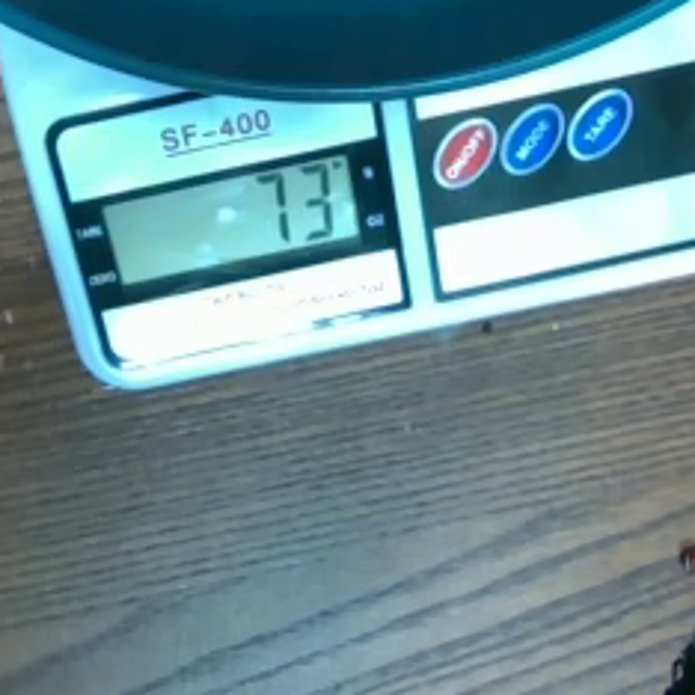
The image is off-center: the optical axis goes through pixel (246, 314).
**Question:** Where is the display located with respect to the camera? Answer as x, y, z in cm, with axes x right, y forward, z up.
**Answer:** (0.0, 20.5, 2.0)

